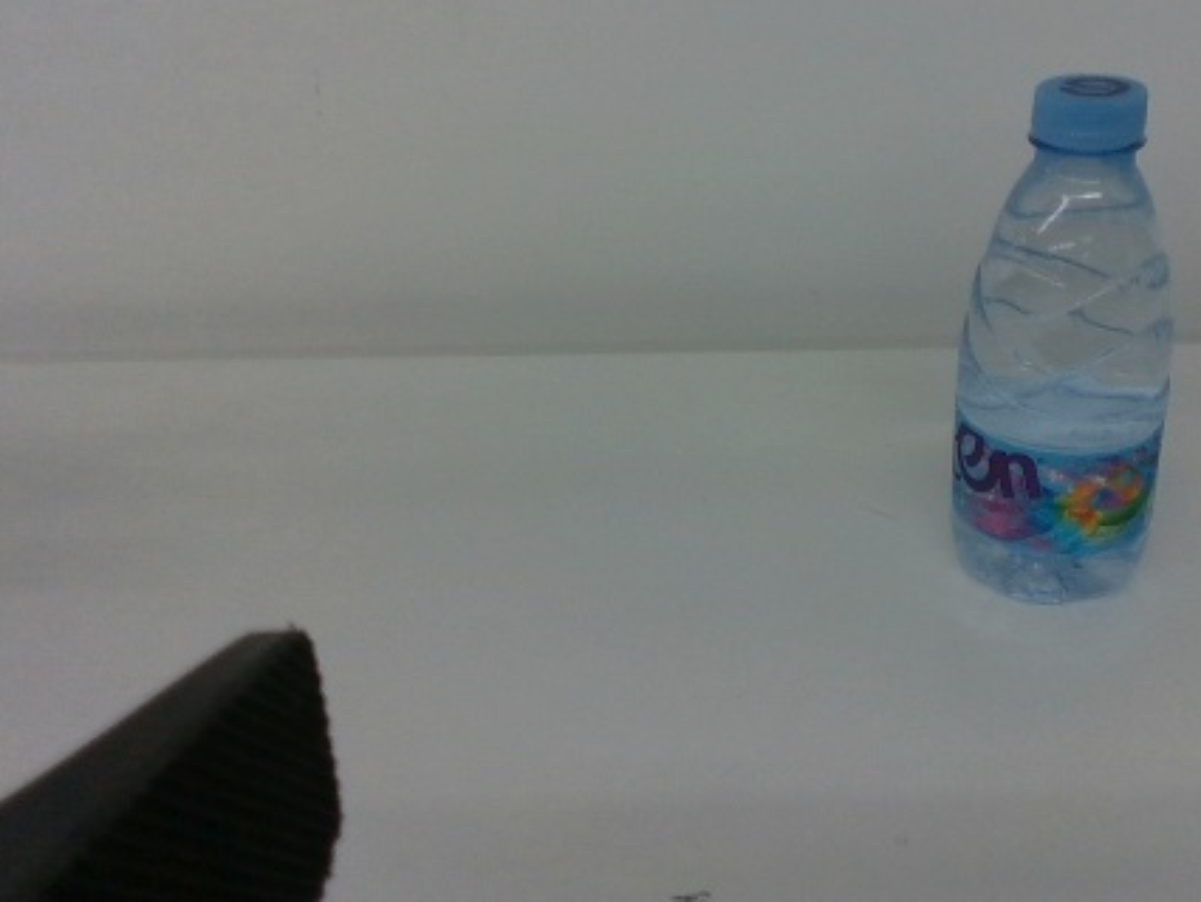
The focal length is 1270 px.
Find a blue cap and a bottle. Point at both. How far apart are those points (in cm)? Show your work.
Blue cap: pixel (1092, 106), depth ≈ 35.7 cm
Bottle: pixel (1066, 326), depth ≈ 37.1 cm
Offset across the image ≈ 6.1 cm
Depth offset = 37.1 - 35.7 = 1.4 cm
Straight-line distance = sqrt(offset across the image^2 + depth offset^2) = sqrt(6.1^2 + 1.4^2) = 6.3 cm
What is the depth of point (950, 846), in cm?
33.8
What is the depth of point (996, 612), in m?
0.427
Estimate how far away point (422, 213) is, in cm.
63.2
